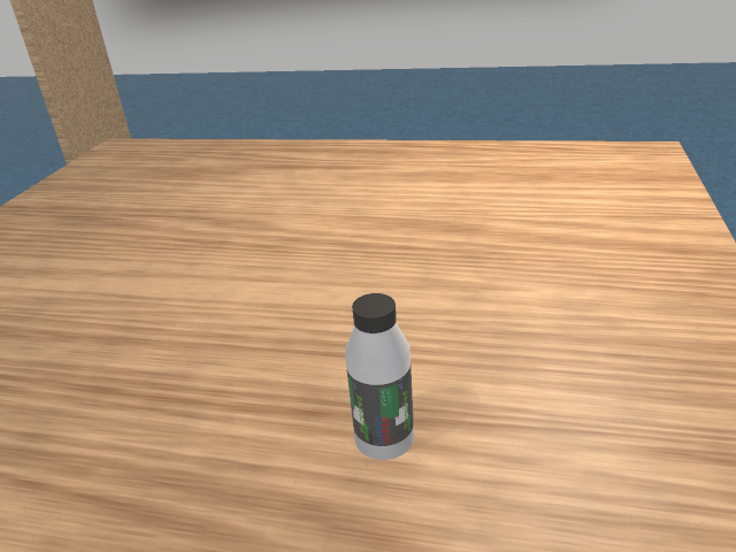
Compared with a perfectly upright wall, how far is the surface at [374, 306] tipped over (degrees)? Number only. 90
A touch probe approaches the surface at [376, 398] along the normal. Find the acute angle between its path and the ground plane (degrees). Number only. 0
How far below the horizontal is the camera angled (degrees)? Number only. 32
